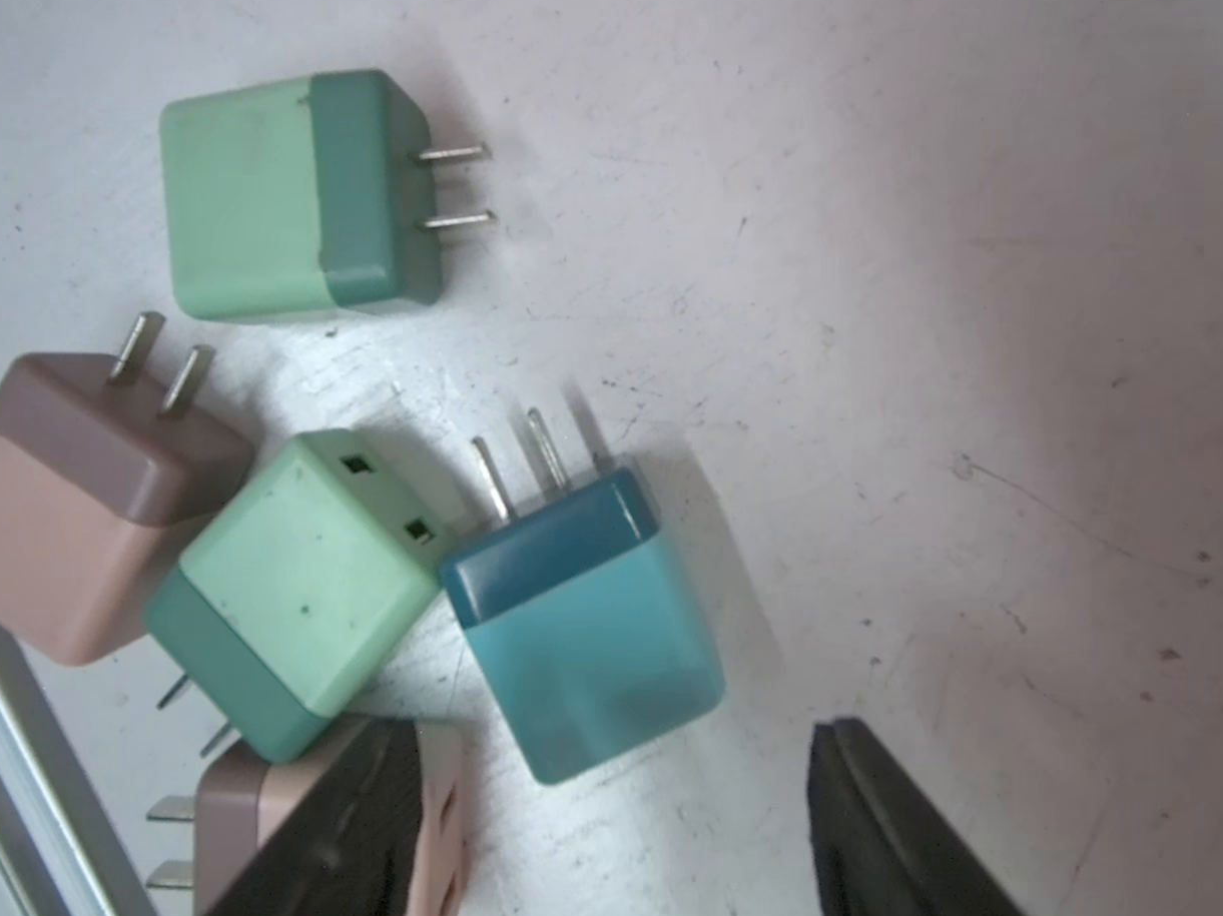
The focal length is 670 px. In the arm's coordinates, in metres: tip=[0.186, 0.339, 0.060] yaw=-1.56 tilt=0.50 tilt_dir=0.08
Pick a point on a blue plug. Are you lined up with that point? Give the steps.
Blue plug: pixel (569, 592)
Going straight down, the gripper lands at: (639, 682)
Error right in the picture ~ -0.013 m
Error up in the picture ~ 0.016 m
Picture right, in the arm's axes = (cos(yaw), sin(yaw)) = (cos(-1.56), sin(-1.56)) = (0.011, -1.000)
Picture up, in the arm's axes = (-sin(yaw), cos(yaw)) = (1.000, 0.011)
Move = error right * picture right + error up * picture up = -0.013 * (0.011, -1.000) + 0.016 * (1.000, 0.011) = (0.016, 0.013) m
Target = tip + move = (0.186, 0.339) + (0.016, 0.013) = (0.202, 0.352) m
Distance to move = sqrt(0.016**2 + 0.013**2) = 0.021 m
Lined up (within 0.02 m)? 0.021 >= 0.02, so no
